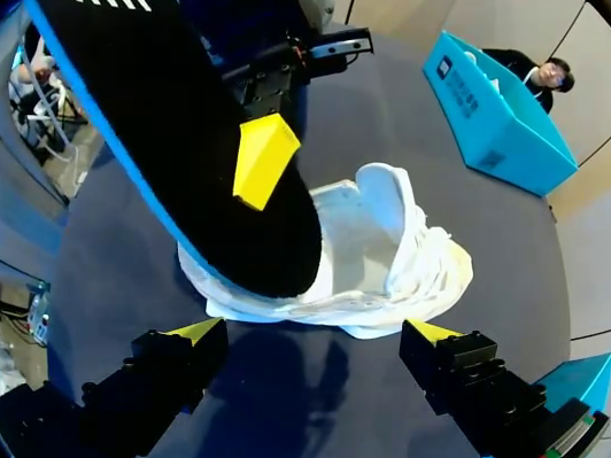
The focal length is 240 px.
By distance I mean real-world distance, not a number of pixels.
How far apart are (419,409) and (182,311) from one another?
0.29 metres

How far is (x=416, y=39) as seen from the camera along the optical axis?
0.64 meters

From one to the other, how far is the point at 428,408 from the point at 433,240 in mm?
207

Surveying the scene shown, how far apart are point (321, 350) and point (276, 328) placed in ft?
0.17

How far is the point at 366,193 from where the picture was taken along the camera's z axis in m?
0.15

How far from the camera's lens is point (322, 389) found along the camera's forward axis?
8.03 inches

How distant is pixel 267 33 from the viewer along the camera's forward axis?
11.0 centimetres

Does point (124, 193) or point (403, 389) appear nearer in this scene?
point (403, 389)

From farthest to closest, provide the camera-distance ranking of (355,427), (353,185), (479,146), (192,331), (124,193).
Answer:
(479,146) > (124,193) > (355,427) > (353,185) > (192,331)

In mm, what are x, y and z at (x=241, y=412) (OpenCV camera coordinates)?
(-66, 183, 185)

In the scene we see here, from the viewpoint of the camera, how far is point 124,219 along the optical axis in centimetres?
24.8

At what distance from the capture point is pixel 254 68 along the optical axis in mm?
118

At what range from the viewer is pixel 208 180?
0.267 ft

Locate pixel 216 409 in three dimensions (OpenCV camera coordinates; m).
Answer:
(-0.092, 0.181, 0.182)

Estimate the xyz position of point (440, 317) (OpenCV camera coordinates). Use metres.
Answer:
(0.163, 0.107, 0.247)

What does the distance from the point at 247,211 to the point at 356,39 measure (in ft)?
0.37

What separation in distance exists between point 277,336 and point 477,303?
0.26 m

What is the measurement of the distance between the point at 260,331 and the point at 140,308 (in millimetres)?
139

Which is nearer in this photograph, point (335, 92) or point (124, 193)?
point (124, 193)

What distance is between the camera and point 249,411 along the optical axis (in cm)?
18.6

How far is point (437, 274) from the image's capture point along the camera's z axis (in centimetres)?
18.3

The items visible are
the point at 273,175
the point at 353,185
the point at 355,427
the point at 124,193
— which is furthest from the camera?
the point at 124,193

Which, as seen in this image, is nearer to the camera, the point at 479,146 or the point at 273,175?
the point at 273,175
